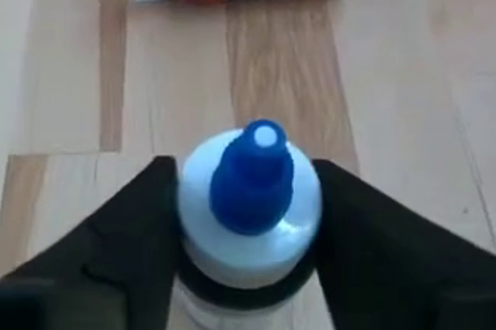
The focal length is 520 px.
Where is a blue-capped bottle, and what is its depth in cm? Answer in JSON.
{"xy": [249, 195], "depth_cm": 8.4}
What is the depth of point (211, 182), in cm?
9.3
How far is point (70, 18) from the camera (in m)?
0.231
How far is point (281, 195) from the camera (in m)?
0.084
